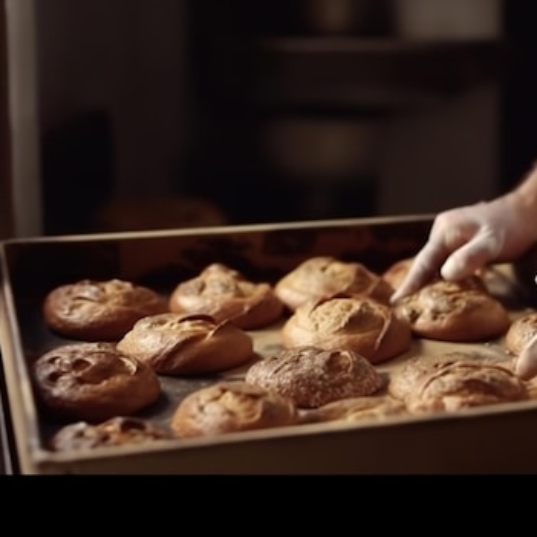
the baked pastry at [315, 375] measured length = 0.12 m
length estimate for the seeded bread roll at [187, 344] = 0.12 m
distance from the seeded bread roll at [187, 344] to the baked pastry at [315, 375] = 0.14 m
